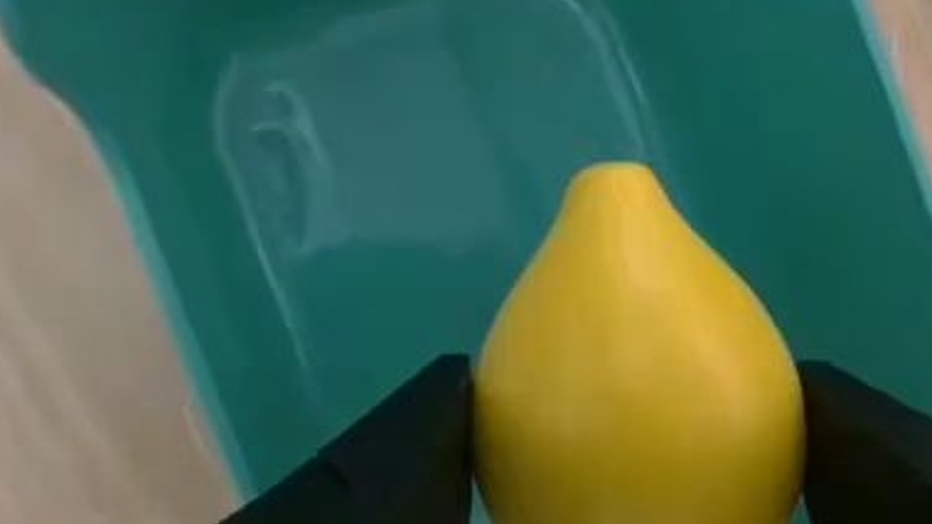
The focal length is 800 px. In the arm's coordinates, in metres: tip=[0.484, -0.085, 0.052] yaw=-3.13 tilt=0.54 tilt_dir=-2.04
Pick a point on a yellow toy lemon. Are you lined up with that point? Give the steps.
Yellow toy lemon: pixel (638, 402)
Spot straight below the gripper: (653, 404)
Gap right in the image: about -0.008 m
Gap up in the image: about 0.001 m
Image right, in the arm's axes = (cos(yaw), sin(yaw)) = (cos(-3.13), sin(-3.13)) = (-1.000, -0.012)
Image up, in the arm's axes = (-sin(yaw), cos(yaw)) = (0.012, -1.000)
Move = gap right * image right + gap up * image up = -0.008 * (-1.000, -0.012) + 0.001 * (0.012, -1.000) = (0.008, -0.001) m
Goal = tip + move = (0.484, -0.085) + (0.008, -0.001) = (0.492, -0.086) m
Length of the move = sqrt(0.008^2 + (-0.001)^2) = 0.008 m
Lined up (within 0.02 m)? 0.008 < 0.02, so yes
